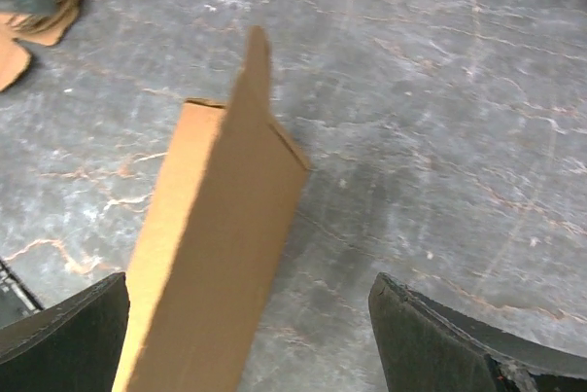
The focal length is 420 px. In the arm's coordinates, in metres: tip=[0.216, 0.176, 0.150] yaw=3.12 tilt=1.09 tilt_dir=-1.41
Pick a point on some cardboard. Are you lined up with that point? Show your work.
Cardboard: at (232, 176)
Where the gripper would land if lowered straight down: (319, 294)
Error right in the image ≈ -0.018 m
Error up in the image ≈ 0.050 m
Image right, in the arm's axes = (cos(yaw), sin(yaw)) = (cos(3.12), sin(3.12)) = (-1.000, 0.022)
Image up, in the arm's axes = (-sin(yaw), cos(yaw)) = (-0.022, -1.000)
Move = error right × image right + error up × image up = -0.018 × (-1.000, 0.022) + 0.050 × (-0.022, -1.000) = (0.017, -0.050) m
Target = tip + move = (0.216, 0.176) + (0.017, -0.050) = (0.233, 0.126) m
Distance to move = √(0.017² + (-0.050)²) = 0.053 m
Lined up (within 0.02 m)? 0.053 ≥ 0.02, so no
